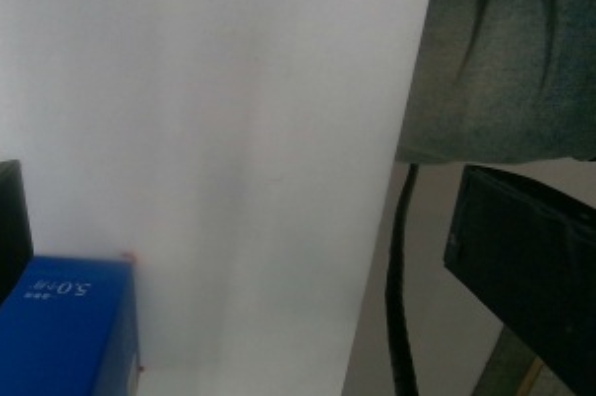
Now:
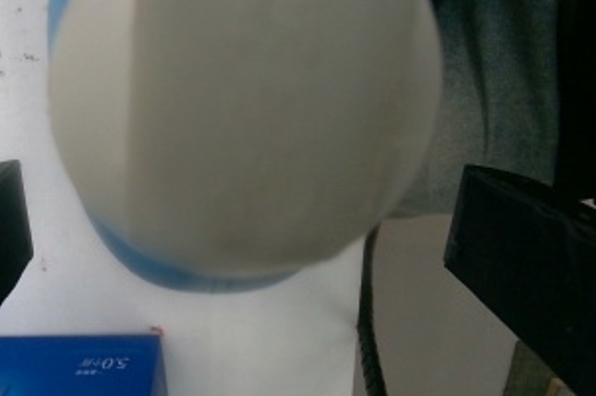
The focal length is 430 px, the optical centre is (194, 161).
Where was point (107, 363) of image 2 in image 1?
[64, 288]
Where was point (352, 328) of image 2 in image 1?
[362, 273]
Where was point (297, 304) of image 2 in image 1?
[299, 239]
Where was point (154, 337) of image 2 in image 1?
[125, 265]
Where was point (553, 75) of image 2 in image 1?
out of view
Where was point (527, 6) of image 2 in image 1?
out of view
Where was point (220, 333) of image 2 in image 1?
[203, 267]
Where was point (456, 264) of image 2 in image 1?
on the gripper
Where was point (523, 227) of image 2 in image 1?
on the gripper
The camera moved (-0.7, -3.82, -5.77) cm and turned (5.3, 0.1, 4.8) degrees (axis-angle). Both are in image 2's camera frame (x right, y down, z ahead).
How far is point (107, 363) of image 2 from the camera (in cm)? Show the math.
In image 1: (64, 288)
Lens distortion: small
With the camera's turn undone = (64, 288) rotated by (-5.3, -0.1, -4.8) degrees = (72, 344)
Shift in x = 72 - 107 = -35 px
Pixels from centre = 72 - 194 = -122 px
Depth = (focal length * move right - pixels from centre * move ahead) / shift = (430 * (-0.7) - (-122) * (-5.77)) / (-35) = (-301 - 703.94) / (-35) = -1004.94 / (-35) = 28.7 cm
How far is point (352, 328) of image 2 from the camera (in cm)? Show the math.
In image 1: (362, 273)
Lens distortion: small
With the camera's turn undone = (362, 273) rotated by (-5.3, -0.1, -4.8) degrees = (376, 301)
Shift in y = 301 - 328 = -27 px
Pixels from centre = 301 - 161 = 140 px
Depth = (focal length * move down - pixels from centre * move ahead) / shift = (430 * (-3.82) - 140 * (-5.77)) / (-27) = (-1642.6 - (-807.8)) / (-27) = -834.8 / (-27) = 30.9 cm
